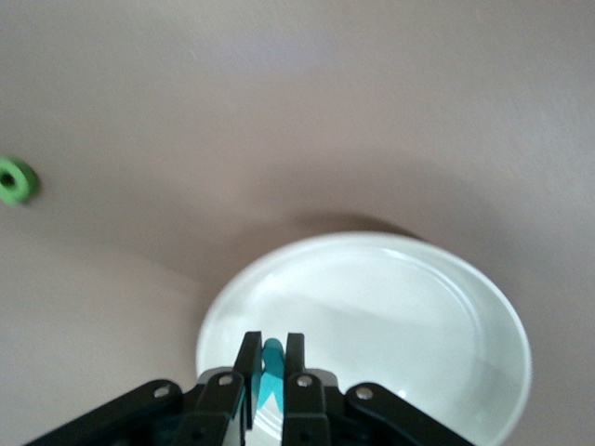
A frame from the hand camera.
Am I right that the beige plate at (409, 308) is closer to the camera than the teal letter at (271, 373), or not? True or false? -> False.
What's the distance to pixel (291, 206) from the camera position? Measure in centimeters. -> Approximately 20.8 cm.
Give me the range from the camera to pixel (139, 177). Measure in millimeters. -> Roughly 208 mm.
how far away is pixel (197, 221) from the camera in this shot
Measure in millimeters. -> Around 215 mm.
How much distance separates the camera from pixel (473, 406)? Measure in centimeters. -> 23.1 cm.
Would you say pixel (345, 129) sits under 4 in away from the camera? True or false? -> False.
